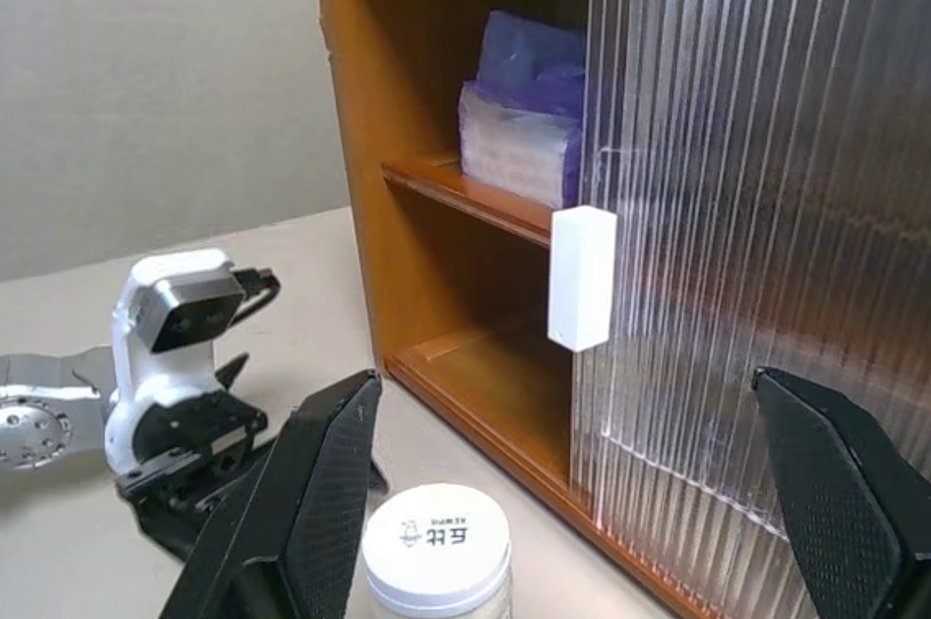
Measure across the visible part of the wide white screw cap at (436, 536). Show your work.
Actual size ≈ 4.5 cm
Opposite edges: (436, 483), (436, 618)
Apparent size = 618 - 483 = 135 px
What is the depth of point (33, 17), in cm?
74.6
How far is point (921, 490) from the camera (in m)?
0.07
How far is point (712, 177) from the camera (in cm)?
19.3
